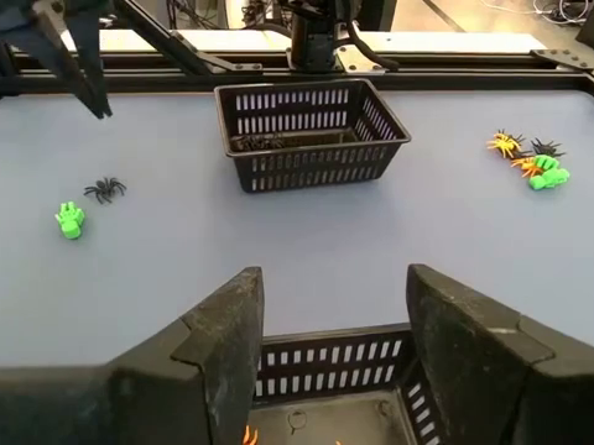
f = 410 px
<question>how far do the fingers have to go forward to get to the spider at pixel 104,187
(A) 6 cm (B) 24 cm (C) 12 cm (D) 3 cm</question>
<answer>B</answer>
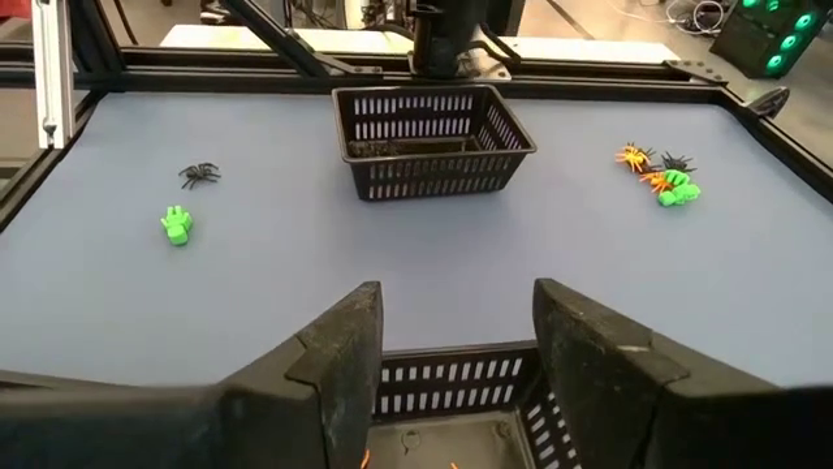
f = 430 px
<question>how far do the fingers have to go forward to get to the dark slotted basket at pixel 435,138
(A) 59 cm (B) 33 cm (C) 11 cm (D) 19 cm</question>
<answer>B</answer>
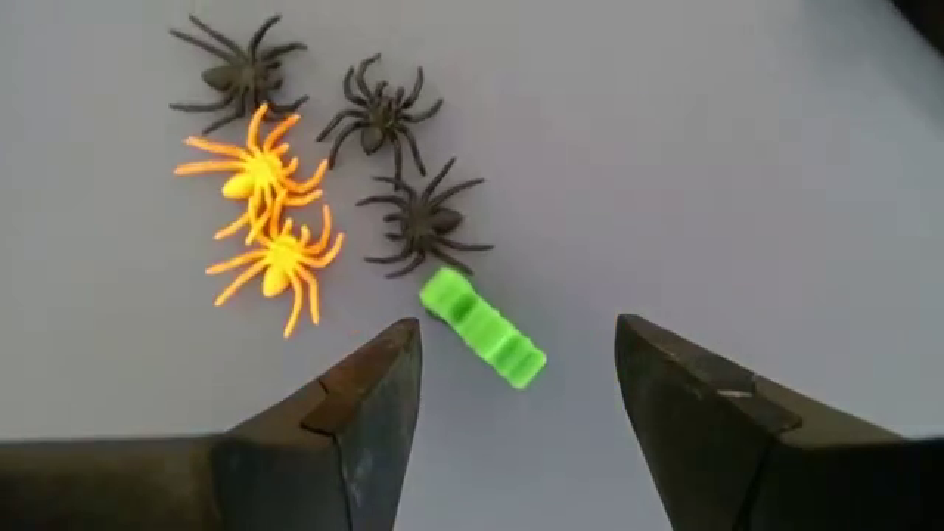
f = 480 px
<question>how far do the fingers have to go forward to get to the black spider at pixel 244,78
(A) 2 cm (B) 8 cm (C) 4 cm (D) 17 cm</question>
<answer>C</answer>
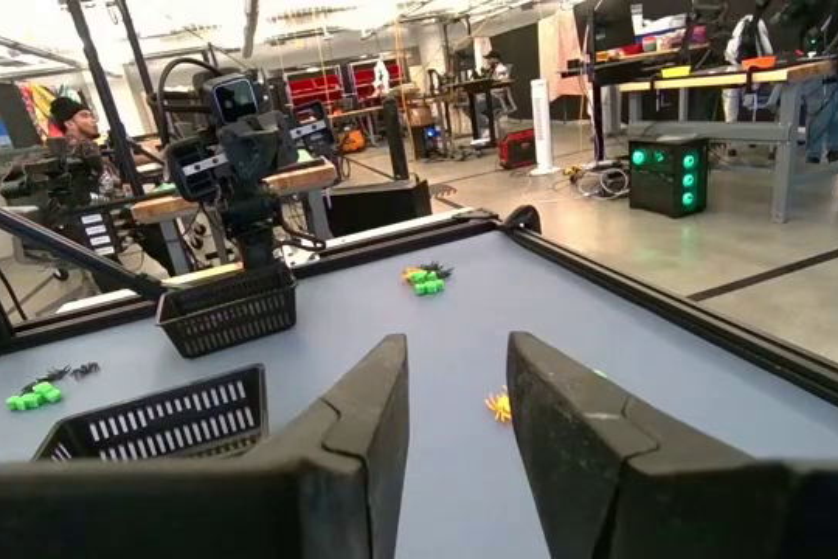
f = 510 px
<question>how far do the fingers have to go forward to get to the orange spider at pixel 495,409
(A) 12 cm (B) 42 cm (C) 23 cm (D) 78 cm</question>
<answer>C</answer>
